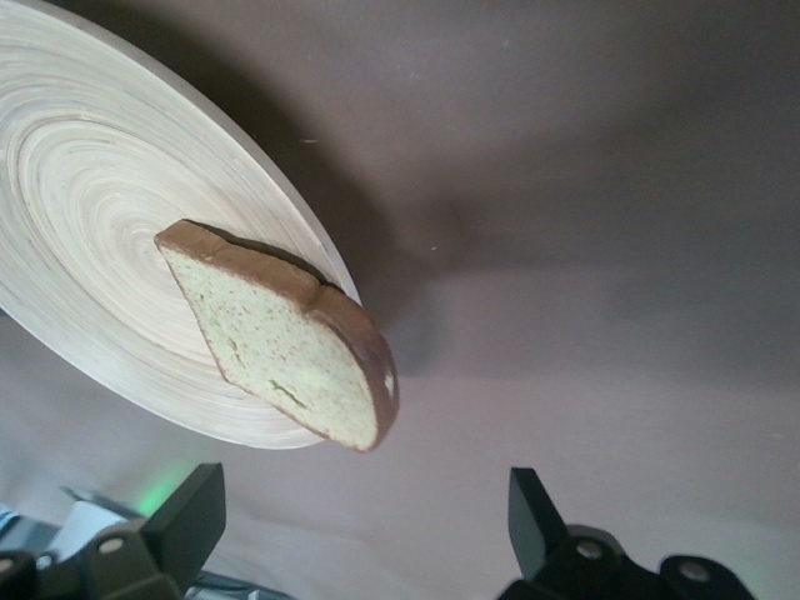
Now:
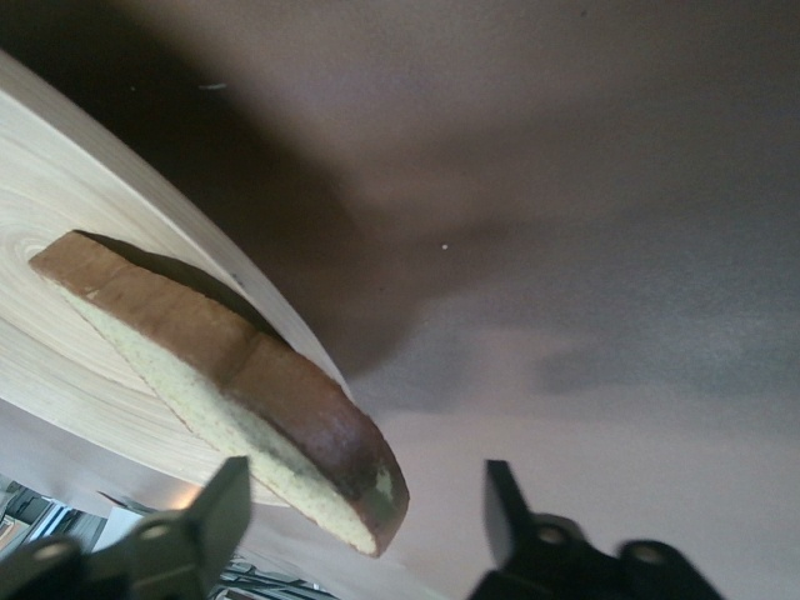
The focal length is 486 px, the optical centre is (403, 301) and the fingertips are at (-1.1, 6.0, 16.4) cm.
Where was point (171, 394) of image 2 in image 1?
[234, 338]
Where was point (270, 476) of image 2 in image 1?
[301, 397]
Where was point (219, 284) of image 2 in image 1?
[293, 255]
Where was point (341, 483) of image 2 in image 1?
[368, 371]
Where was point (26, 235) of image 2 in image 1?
[139, 221]
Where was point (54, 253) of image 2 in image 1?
[173, 232]
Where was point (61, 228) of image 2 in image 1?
[173, 217]
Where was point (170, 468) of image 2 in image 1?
[190, 422]
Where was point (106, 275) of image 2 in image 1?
[214, 248]
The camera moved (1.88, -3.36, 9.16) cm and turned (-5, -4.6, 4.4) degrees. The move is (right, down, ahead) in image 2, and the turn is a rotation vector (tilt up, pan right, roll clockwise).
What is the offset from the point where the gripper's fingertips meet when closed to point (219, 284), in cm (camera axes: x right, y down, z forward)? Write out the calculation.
Match in image 1: (293, 255)
Lens distortion: small
Without the rotation = (293, 255) rotated by (5, 4.6, -4.4) degrees = (328, 220)
Shift in x = 328 - 219 = 109 px
Pixels from centre = 328 - 403 = -75 px
Depth = (focal length * move right - pixels from centre * move ahead) / shift = (486 * 1.88 - (-75) * 9.16) / 109 = (913.68 - (-687)) / 109 = 1600.68 / 109 = 14.7 cm
Right of the camera = (x - centre x) * depth / focal length = (219 - 403) * 14.7 / 486 = -5.6 cm
Down from the camera = (y - centre y) * depth / focal length = (284 - 301) * 14.7 / 486 = -0.5 cm
From the fingertips = (right, down, depth) - fingertips = (-5.6, -0.5, 14.7) - (-1.1, 6.0, 16.4) = (-4.5, -6.5, -1.7) cm
Between the fingers? no
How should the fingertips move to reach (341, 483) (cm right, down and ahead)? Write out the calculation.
Match in image 1: (368, 371)
Lens distortion: small
Without the rotation = (368, 371) rotated by (5, 4.6, -4.4) degrees = (411, 329)
Shift in y = 329 - 483 = -154 px
Pixels from centre = 329 - 301 = 28 px
Depth = (focal length * move down - pixels from centre * move ahead) / shift = (486 * (-3.36) - 28 * 9.16) / (-154) = (-1632.96 - 256.48) / (-154) = -1889.44 / (-154) = 12.3 cm
Right of the camera = (x - centre x) * depth / focal length = (341 - 403) * 12.3 / 486 = -1.6 cm
Down from the camera = (y - centre y) * depth / focal length = (483 - 301) * 12.3 / 486 = 4.6 cm
From the fingertips = (right, down, depth) - fingertips = (-1.6, 4.6, 12.3) - (-1.1, 6.0, 16.4) = (-0.5, -1.4, -4.1) cm
Between the fingers? no
